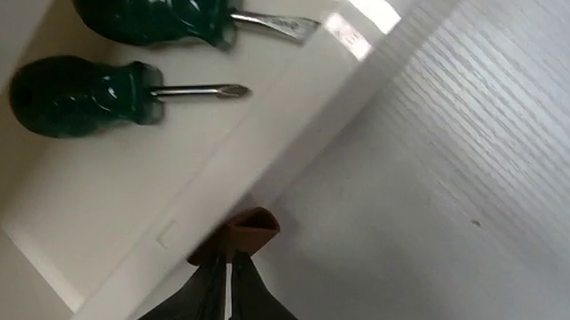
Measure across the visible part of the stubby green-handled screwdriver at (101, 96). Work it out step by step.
True size: about 9.8 cm
Opposite edges: (9, 96), (241, 96)
Size in pixels = 241 - 9 = 232 px
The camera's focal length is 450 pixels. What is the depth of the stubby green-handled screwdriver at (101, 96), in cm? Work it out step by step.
Depth = focal length * true size / size in pixels = 450 * 9.8 / 232 = 19.0 cm
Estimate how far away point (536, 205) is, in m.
0.160
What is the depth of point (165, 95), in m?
0.189
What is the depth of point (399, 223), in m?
0.177
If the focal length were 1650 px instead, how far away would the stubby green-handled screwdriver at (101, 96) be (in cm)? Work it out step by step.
Depth = focal length * true size / size in pixels = 1650 * 9.8 / 232 = 69.7 cm
